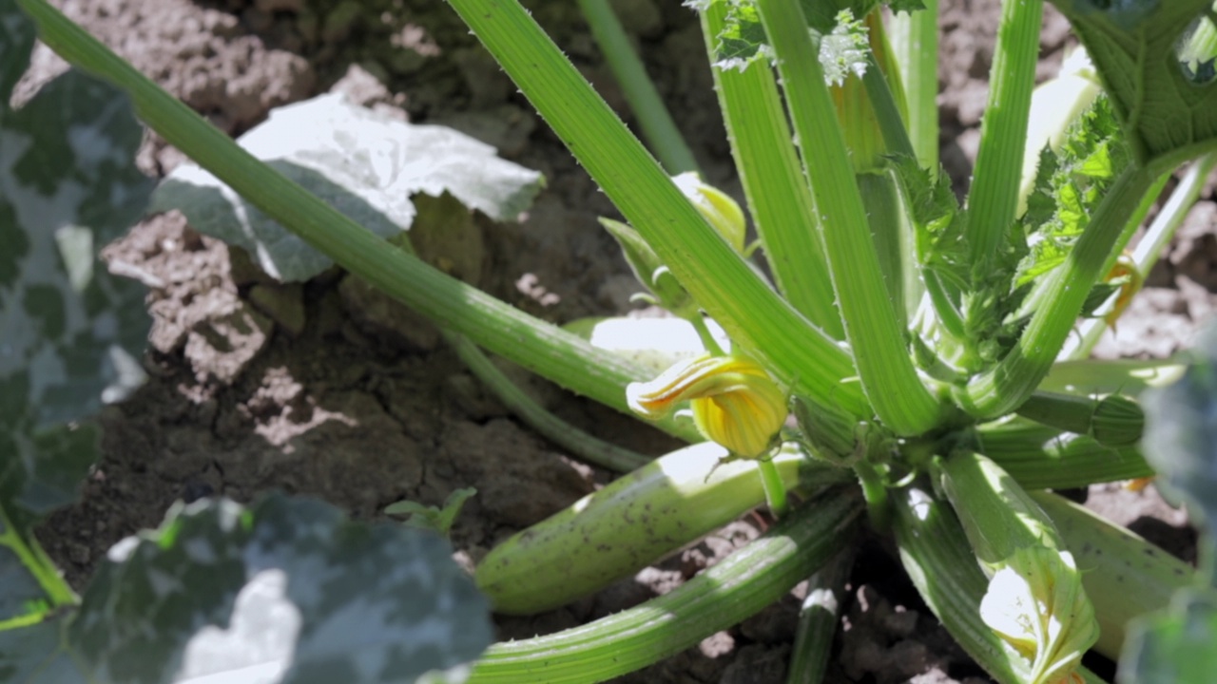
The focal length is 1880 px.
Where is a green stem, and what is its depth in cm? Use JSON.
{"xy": [1057, 306], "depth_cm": 71.7}
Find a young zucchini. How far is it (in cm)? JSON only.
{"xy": [630, 526], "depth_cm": 83.4}
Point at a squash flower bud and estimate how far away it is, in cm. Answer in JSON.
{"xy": [718, 401], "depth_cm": 73.8}
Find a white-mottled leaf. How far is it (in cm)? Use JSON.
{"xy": [347, 179], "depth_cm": 94.0}
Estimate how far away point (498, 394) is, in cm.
95.6
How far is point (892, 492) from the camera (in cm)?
82.0
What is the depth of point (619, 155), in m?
0.736
